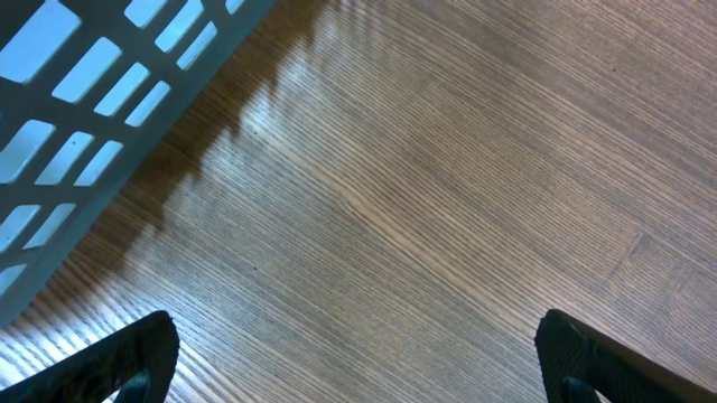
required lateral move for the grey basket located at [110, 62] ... left
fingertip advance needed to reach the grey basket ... 0.077m
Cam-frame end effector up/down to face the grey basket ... up
